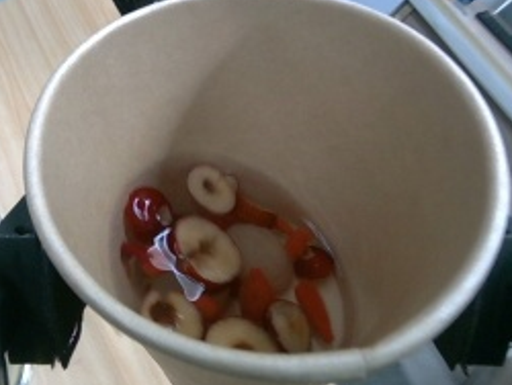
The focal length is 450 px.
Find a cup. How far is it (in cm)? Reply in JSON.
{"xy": [273, 84], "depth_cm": 11.6}
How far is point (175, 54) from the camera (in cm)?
10.2
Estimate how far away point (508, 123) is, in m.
1.156
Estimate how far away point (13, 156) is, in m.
0.390
